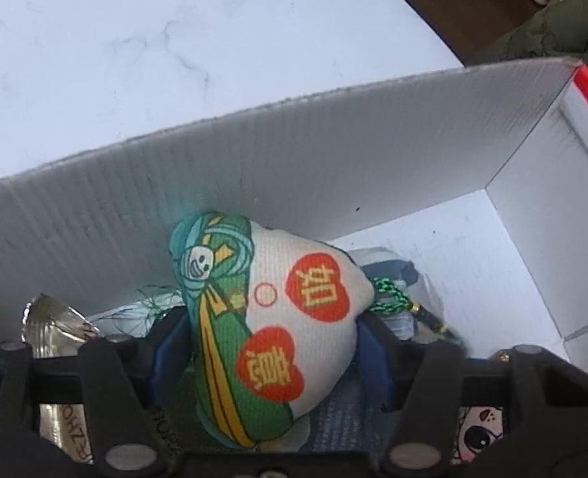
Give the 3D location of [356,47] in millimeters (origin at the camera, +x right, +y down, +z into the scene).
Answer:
(43, -129, 308)

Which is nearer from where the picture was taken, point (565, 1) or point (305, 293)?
point (305, 293)

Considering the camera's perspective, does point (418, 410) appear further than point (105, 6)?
No

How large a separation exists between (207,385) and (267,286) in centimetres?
3.6

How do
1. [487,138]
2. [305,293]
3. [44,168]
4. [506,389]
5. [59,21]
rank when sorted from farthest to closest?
[59,21], [487,138], [305,293], [44,168], [506,389]

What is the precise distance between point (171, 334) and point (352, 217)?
0.13m

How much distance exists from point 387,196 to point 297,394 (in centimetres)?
11.7

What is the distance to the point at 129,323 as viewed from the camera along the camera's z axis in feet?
0.68

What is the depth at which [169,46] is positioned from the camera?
28.6cm

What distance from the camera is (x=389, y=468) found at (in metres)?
0.06

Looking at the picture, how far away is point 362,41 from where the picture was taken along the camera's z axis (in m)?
0.31

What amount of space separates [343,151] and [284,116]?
37 millimetres

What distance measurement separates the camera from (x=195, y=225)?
6.27 inches

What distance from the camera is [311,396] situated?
5.44 inches

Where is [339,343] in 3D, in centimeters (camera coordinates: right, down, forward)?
(1.3, 3.0, 13.8)

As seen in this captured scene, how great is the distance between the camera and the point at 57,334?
0.536 feet

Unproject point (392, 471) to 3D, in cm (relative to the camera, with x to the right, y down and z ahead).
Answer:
(1.4, 3.2, 6.0)

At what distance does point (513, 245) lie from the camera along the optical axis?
0.843 feet

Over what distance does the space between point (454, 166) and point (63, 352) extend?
19.0 centimetres

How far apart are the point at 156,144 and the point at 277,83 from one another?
17.1 cm

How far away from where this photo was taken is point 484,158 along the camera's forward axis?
229mm

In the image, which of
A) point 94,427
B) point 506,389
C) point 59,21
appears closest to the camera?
point 94,427
